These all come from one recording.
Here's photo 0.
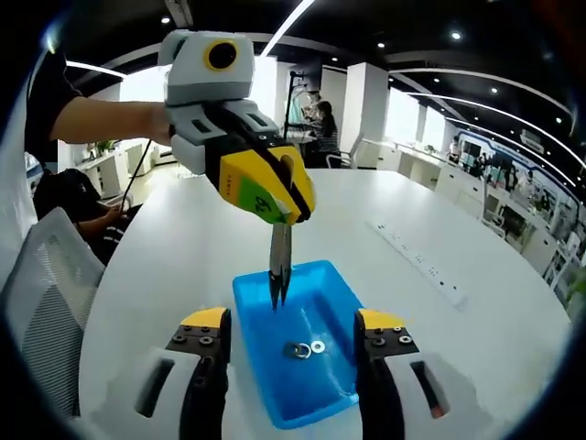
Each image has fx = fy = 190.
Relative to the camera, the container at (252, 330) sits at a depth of 19.3 centimetres.
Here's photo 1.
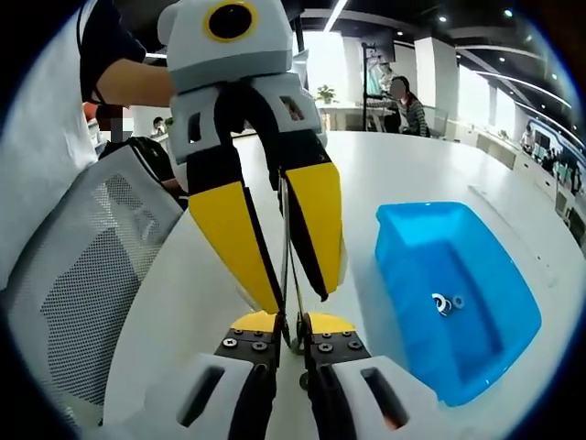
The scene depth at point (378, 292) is 14.9 centimetres.
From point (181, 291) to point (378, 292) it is 18.7 centimetres.
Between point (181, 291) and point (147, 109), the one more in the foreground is point (181, 291).
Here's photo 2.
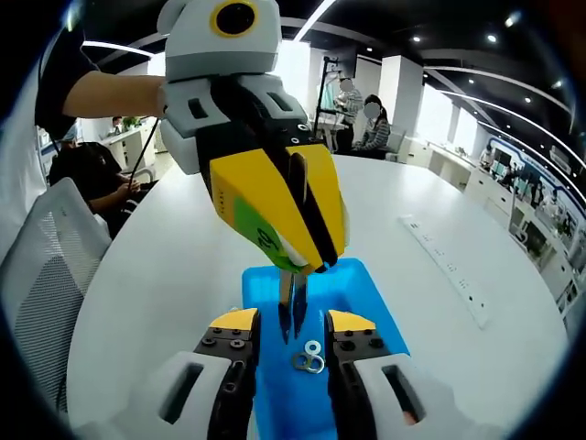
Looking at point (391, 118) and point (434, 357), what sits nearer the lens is point (434, 357).
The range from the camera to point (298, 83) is 322.7 centimetres.
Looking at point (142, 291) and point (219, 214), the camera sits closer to point (219, 214).
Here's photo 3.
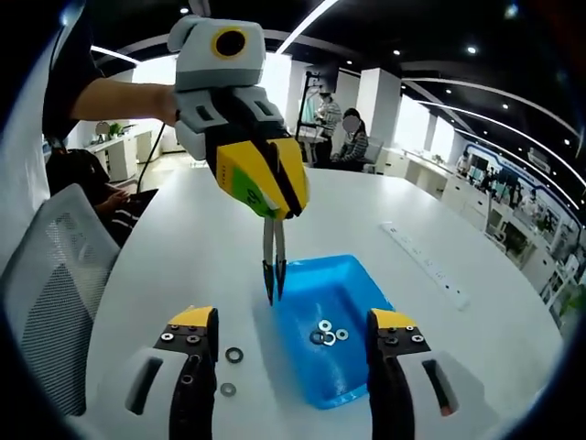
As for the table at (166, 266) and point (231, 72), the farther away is the table at (166, 266).
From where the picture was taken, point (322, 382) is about 14.7 centimetres away.
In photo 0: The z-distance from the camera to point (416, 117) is 401.3 centimetres.
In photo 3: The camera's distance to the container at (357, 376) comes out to 15.3 centimetres.
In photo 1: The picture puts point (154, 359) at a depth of 10.1 centimetres.
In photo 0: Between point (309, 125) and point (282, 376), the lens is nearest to point (282, 376).
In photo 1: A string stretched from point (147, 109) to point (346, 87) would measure 423.3 centimetres.
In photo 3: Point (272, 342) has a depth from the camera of 18.6 centimetres.
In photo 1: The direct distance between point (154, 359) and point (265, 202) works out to 24.7 centimetres.
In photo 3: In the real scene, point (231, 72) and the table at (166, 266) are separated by 27.3 centimetres, point to point.
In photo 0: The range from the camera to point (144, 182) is 263.9 centimetres.
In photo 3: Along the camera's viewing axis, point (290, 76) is 327.5 centimetres out.
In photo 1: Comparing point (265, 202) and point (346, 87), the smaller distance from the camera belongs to point (265, 202).
